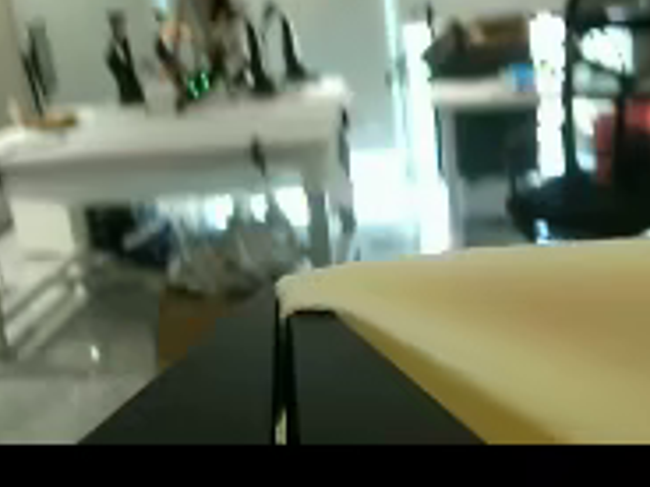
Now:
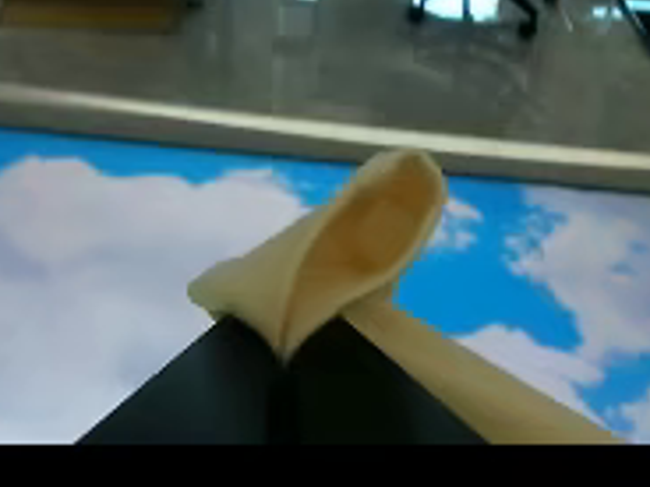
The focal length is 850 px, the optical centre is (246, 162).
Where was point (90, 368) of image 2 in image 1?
out of view
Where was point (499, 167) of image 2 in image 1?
out of view
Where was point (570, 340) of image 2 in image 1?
out of view
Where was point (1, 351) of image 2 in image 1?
out of view
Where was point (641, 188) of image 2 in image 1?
out of view
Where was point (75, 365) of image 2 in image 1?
out of view
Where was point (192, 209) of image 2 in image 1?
out of view
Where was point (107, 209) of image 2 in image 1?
out of view
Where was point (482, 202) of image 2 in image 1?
out of view
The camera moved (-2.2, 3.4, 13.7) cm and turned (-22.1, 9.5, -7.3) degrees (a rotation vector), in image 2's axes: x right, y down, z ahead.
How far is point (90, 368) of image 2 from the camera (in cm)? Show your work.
In image 1: out of view, so can't triangulate
Depth by eye ≈ 80.0 cm
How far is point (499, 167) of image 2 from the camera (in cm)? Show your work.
In image 1: out of view, so can't triangulate
Depth by eye ≈ 104.4 cm
